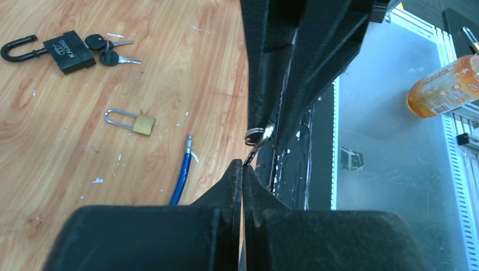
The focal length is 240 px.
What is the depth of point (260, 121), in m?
0.119
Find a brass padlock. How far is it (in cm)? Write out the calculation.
Position in the image: (142, 127)
Edges: (104, 115), (153, 126)
Size in the image = sqrt((153 - 104)^2 + (126 - 115)^2) = 50 px
Actual size ≈ 7.6 cm
Distance from the camera = focal length * actual size / size in the image = 240 * 7.6 / 50 = 36.5 cm
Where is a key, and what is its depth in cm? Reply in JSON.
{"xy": [95, 42], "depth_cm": 38.5}
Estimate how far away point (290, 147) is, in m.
0.463
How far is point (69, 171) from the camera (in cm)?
33.1
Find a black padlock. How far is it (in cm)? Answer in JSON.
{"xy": [67, 48], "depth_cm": 36.1}
